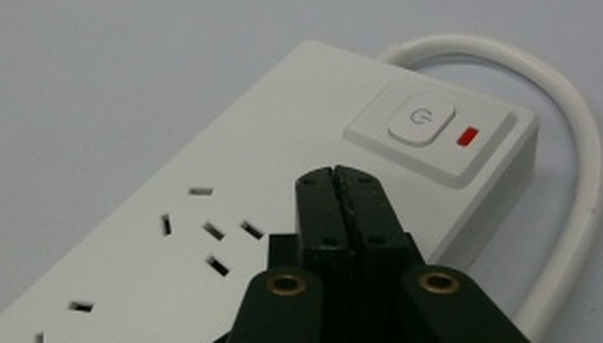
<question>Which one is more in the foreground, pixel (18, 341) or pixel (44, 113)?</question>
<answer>Pixel (18, 341).</answer>
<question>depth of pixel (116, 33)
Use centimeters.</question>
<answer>26.5 cm.</answer>
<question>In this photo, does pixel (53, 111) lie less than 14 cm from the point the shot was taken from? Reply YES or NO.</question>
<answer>NO.</answer>
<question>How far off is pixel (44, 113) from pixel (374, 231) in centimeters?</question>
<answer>21.2 cm.</answer>
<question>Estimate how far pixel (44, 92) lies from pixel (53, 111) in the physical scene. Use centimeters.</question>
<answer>2.2 cm.</answer>
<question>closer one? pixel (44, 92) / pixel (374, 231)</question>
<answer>Pixel (374, 231).</answer>
